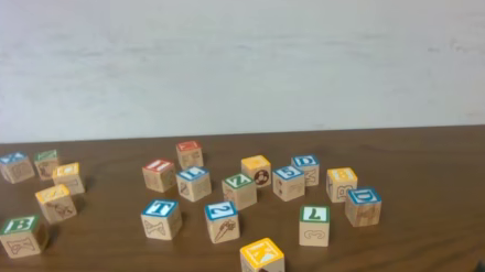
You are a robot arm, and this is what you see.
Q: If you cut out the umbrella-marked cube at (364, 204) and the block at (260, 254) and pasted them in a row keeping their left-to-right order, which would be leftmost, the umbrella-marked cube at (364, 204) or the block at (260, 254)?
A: The block.
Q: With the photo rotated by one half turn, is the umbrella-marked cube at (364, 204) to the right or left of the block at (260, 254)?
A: Left.
